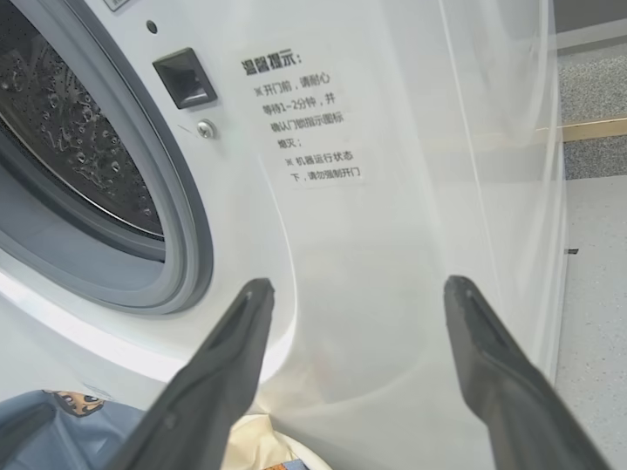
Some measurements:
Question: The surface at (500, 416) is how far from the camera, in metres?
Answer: 0.069 metres

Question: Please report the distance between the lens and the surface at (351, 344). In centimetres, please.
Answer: 22.7 centimetres

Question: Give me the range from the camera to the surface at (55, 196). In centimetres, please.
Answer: 45.8 centimetres

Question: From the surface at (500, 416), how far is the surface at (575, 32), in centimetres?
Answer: 104.1 centimetres

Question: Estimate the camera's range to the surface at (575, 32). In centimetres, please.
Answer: 84.1 centimetres

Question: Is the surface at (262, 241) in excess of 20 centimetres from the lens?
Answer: yep

